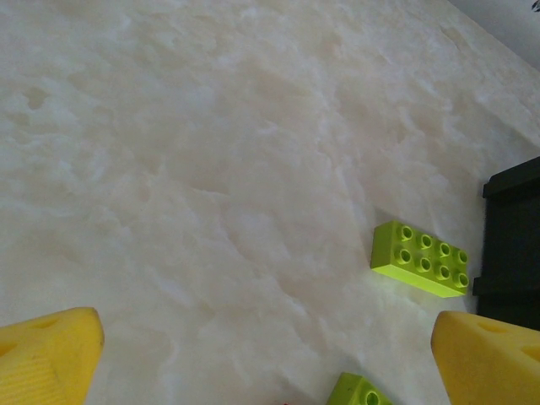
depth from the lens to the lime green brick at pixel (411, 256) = 21 centimeters
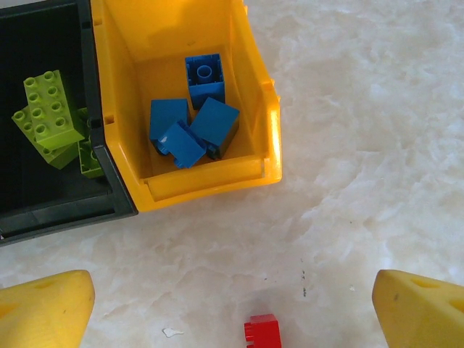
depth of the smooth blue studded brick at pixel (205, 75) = 26 centimeters
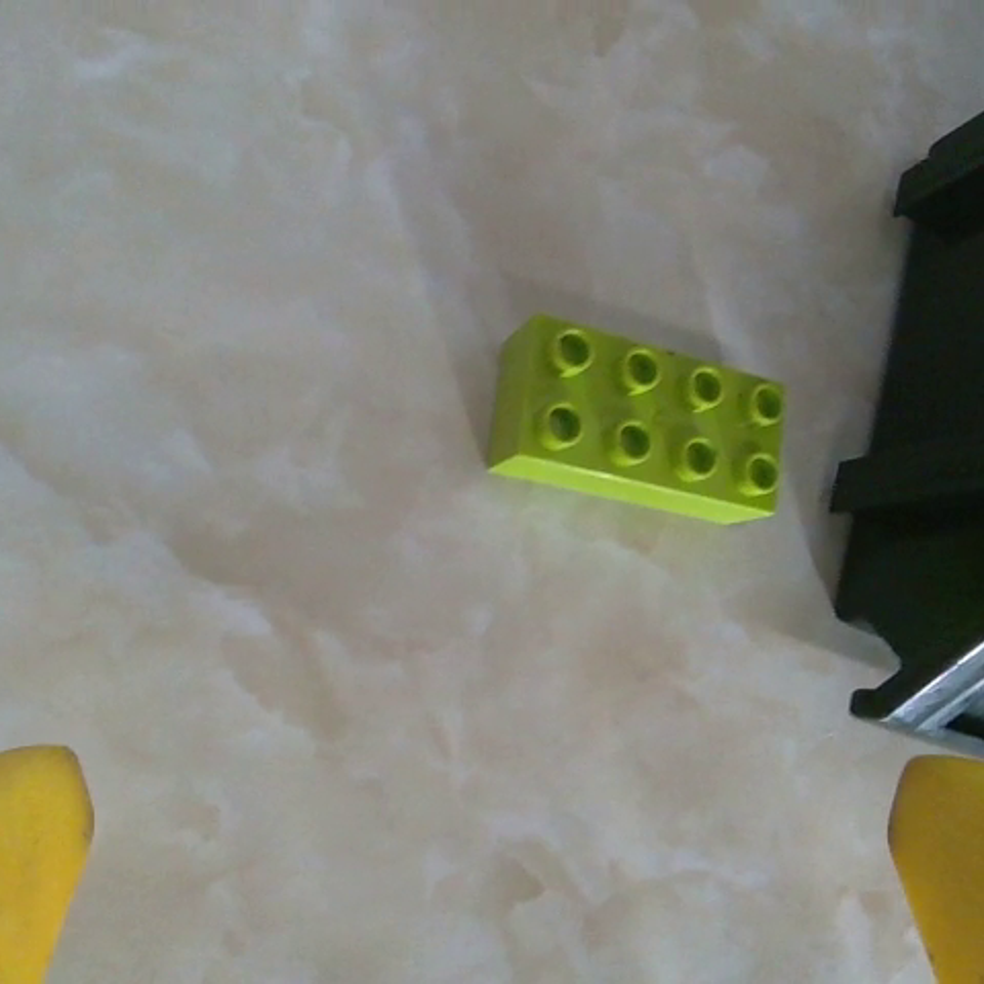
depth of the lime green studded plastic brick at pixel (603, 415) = 17 centimeters
